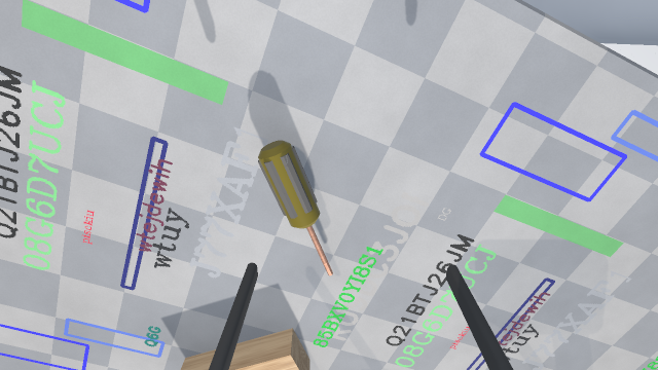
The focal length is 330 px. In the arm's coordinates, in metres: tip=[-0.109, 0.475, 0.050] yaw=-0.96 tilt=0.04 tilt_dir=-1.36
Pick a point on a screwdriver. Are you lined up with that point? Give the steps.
Screwdriver: pixel (292, 189)
Where the gripper would land: (343, 215)
Error right in the picture: about -0.029 m
Error up in the picture: about 0.027 m
Picture right, in the arm's axes = (cos(yaw), sin(yaw)) = (cos(-0.96), sin(-0.96)) = (0.574, -0.819)
Picture up, in the arm's axes = (-sin(yaw), cos(yaw)) = (0.819, 0.574)
Move = error right * picture right + error up * picture up = -0.029 * (0.574, -0.819) + 0.027 * (0.819, 0.574) = (0.005, 0.039) m
Goal = tip + move = (-0.109, 0.475) + (0.005, 0.039) = (-0.104, 0.514) m
Length of the move = sqrt(0.005^2 + 0.039^2) = 0.039 m
Lined up (within 0.02 m)? 0.039 >= 0.02, so no
